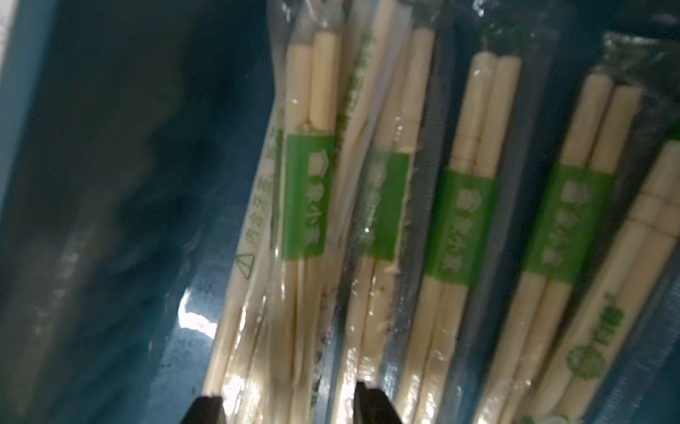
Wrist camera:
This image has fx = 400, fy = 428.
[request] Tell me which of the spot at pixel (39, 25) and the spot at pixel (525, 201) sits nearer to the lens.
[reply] spot at pixel (39, 25)
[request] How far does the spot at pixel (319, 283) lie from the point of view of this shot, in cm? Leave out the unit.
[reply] 9.4
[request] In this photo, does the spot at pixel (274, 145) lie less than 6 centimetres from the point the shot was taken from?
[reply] No
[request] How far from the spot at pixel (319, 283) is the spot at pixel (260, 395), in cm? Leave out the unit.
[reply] 3.4
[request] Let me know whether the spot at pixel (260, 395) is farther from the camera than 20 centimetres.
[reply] No
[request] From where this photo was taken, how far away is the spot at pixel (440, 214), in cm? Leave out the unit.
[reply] 10.5
